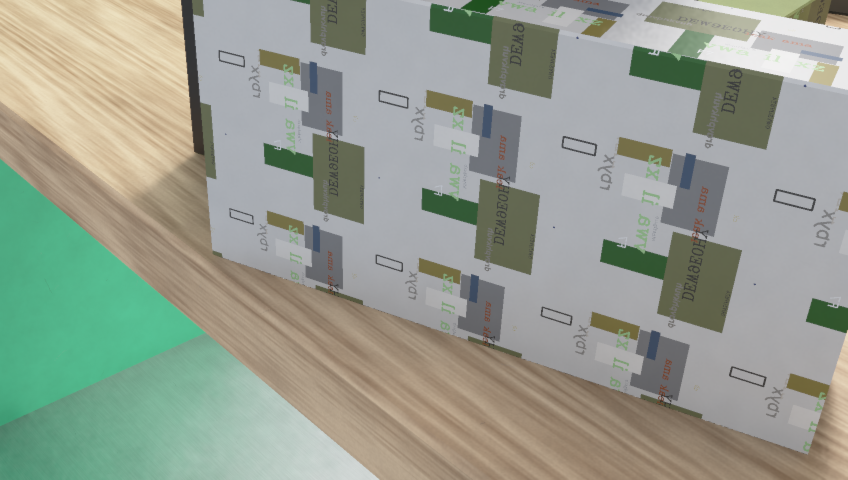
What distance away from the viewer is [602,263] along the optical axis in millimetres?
261

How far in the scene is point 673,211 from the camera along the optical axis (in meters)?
0.245

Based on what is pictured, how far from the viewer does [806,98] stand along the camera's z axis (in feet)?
0.718

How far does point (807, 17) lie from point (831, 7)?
84mm

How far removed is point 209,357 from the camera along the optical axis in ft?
5.015

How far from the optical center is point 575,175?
9.96 inches

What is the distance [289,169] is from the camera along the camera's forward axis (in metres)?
0.294

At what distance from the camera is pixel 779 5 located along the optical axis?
1.502 ft

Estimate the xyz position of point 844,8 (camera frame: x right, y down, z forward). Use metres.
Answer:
(0.218, -0.120, 0.538)

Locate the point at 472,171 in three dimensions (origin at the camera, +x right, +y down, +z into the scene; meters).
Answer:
(0.012, -0.018, 0.266)

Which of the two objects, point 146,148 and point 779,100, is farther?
point 146,148

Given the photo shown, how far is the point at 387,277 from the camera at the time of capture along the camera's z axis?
11.68 inches

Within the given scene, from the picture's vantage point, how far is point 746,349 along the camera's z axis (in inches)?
9.99

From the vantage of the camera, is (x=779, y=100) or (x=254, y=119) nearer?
(x=779, y=100)

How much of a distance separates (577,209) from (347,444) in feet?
0.312

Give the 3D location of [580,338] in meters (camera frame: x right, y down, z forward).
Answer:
(0.041, 0.026, 0.275)

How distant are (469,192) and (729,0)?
24.6cm

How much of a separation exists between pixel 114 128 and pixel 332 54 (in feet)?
0.526

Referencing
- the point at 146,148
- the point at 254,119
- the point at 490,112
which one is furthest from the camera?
the point at 146,148

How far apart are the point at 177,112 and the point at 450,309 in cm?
17.5

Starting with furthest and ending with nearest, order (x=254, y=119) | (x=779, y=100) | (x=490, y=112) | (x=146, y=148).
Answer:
(x=146, y=148), (x=254, y=119), (x=490, y=112), (x=779, y=100)

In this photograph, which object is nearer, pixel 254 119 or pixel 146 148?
pixel 254 119

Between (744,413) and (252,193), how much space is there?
0.150 metres
